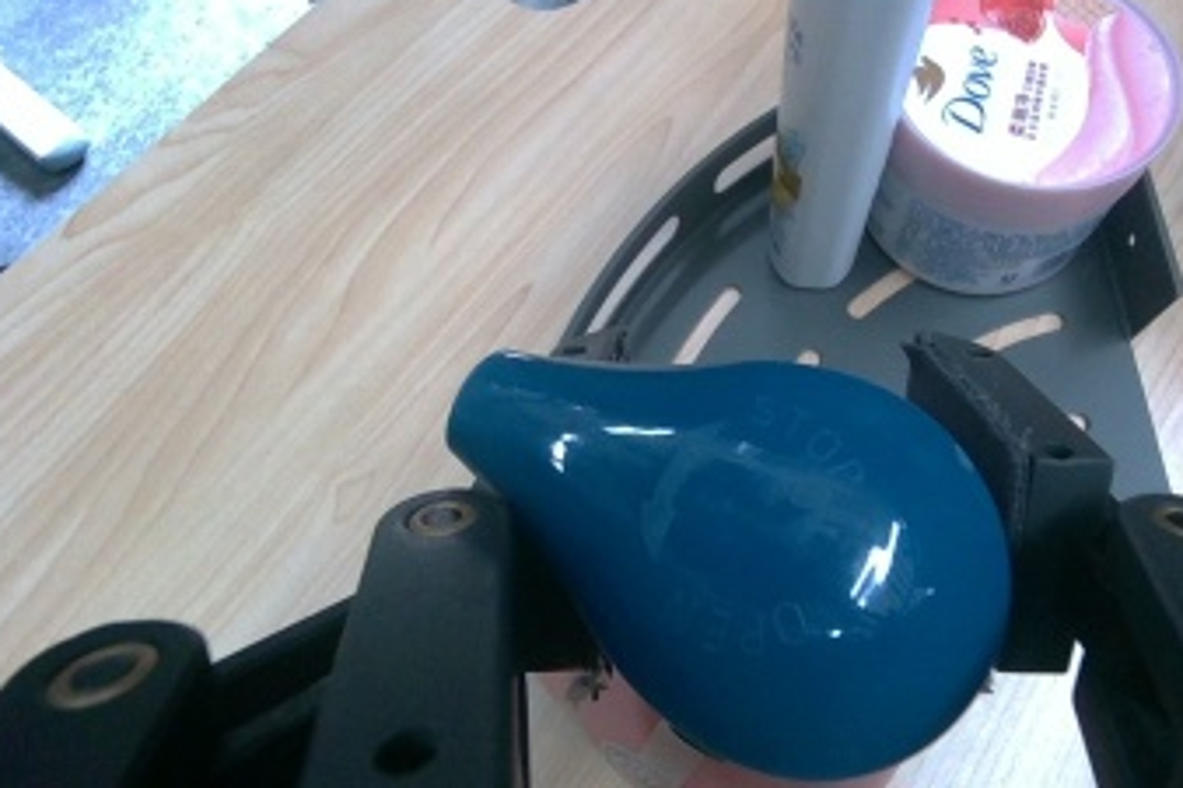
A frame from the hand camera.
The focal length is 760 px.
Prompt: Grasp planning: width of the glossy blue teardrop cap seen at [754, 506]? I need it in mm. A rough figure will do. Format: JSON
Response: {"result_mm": 40}

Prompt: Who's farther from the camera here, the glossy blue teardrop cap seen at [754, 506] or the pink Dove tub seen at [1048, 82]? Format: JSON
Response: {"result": "pink Dove tub"}

